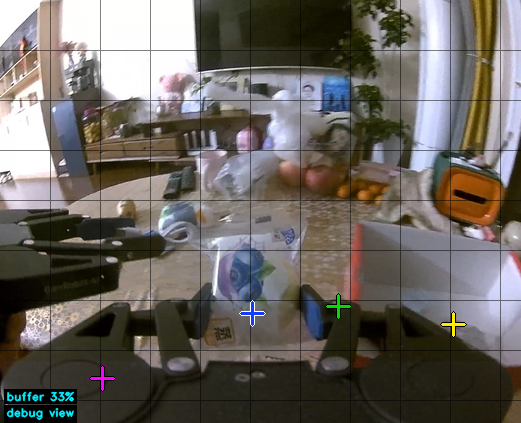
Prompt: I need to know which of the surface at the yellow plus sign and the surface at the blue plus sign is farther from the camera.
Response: From the camera's viewpoint, the farther of the surface at the yellow plus sign and the surface at the blue plus sign is the surface at the yellow plus sign.

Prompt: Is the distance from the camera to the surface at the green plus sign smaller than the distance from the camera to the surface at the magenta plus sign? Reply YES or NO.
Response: NO.

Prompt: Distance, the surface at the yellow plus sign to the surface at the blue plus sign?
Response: Straight-line distance, the surface at the yellow plus sign to the surface at the blue plus sign: 0.347 m.

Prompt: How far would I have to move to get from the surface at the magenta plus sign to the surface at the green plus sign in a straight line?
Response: The vector from the surface at the magenta plus sign to the surface at the green plus sign has a length of 0.081 m.

